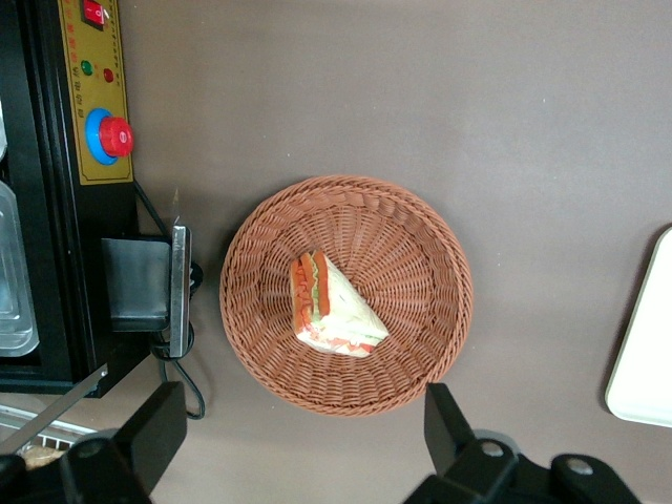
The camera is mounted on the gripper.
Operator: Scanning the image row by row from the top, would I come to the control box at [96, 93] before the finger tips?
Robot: Yes.
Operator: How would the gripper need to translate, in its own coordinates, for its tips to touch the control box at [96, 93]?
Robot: Left: 24 centimeters, up: 18 centimeters, forward: 29 centimeters.
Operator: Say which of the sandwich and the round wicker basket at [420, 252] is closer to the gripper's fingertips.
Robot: The sandwich.
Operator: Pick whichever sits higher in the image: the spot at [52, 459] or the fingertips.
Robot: The fingertips.
